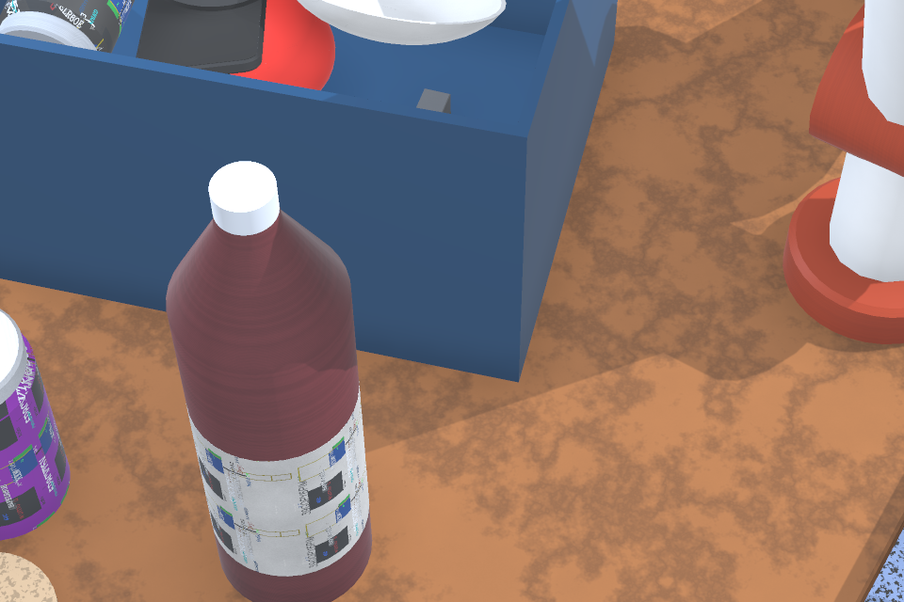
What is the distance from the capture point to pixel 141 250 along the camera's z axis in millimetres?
1129

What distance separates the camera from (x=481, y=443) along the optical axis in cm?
111.2

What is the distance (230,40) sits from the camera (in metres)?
1.15

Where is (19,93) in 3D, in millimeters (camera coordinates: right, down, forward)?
(-240, -115, 1040)

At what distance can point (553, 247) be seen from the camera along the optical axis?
1184 mm

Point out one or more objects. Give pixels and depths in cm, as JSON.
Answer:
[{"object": "bottle", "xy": [273, 394], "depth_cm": 87.7}]

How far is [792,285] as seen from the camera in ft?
3.83

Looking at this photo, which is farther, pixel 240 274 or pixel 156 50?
pixel 156 50

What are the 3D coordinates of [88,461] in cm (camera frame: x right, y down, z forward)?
(-21.5, 9.5, 110.7)

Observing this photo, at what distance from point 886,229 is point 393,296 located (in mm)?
294

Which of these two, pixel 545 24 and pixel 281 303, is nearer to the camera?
pixel 281 303

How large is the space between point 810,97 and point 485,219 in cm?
35.6

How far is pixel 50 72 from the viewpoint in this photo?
101.9 cm

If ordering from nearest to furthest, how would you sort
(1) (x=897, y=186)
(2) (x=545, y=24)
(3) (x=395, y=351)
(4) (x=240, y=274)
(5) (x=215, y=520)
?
(4) (x=240, y=274)
(5) (x=215, y=520)
(1) (x=897, y=186)
(3) (x=395, y=351)
(2) (x=545, y=24)

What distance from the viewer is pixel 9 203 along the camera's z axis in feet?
3.69

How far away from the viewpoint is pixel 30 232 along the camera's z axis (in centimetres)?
114.3

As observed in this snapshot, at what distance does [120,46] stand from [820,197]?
0.50 metres

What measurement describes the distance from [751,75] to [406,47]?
9.49 inches
